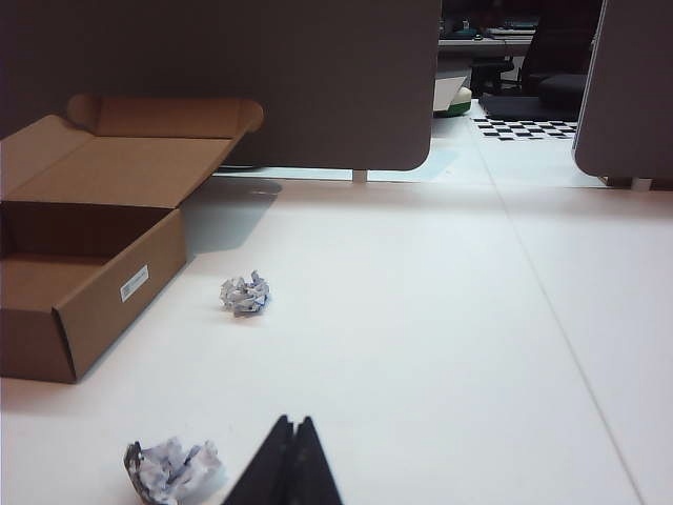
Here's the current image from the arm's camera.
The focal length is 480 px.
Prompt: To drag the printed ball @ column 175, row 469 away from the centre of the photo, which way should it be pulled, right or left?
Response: Left

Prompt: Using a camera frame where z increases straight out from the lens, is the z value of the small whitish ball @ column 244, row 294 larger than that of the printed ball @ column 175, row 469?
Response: Yes

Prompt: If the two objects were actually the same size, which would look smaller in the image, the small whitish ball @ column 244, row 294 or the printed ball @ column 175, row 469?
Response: The small whitish ball

